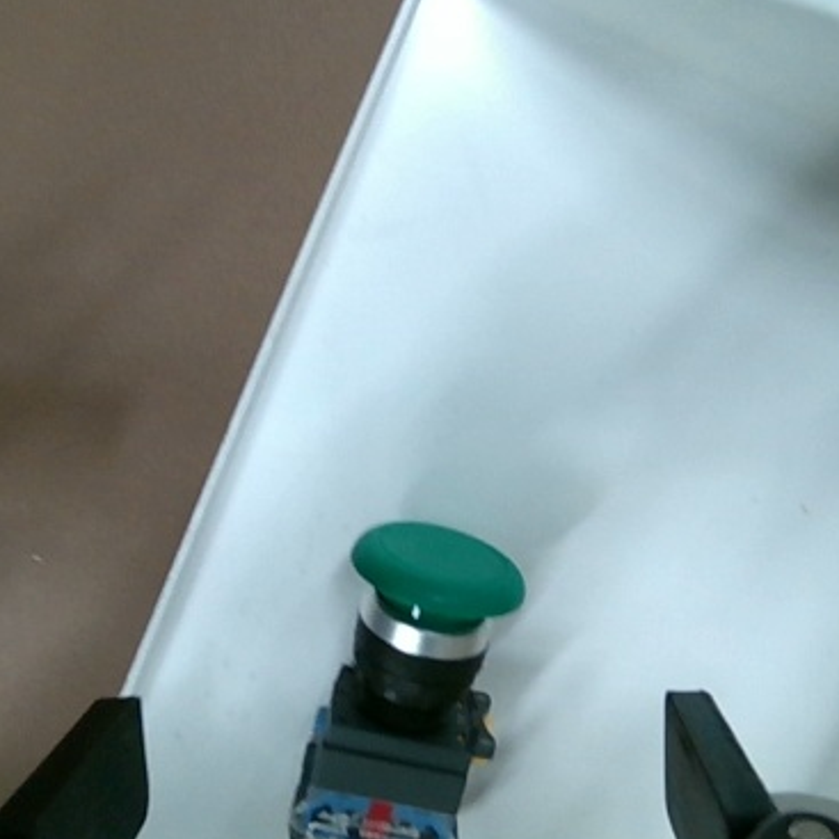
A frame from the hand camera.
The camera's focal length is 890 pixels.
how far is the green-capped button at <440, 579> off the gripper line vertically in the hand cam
up by 1.2 centimeters
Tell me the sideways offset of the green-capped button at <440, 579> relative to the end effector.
right by 0.6 centimeters
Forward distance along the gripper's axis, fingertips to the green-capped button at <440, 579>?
3.7 centimeters
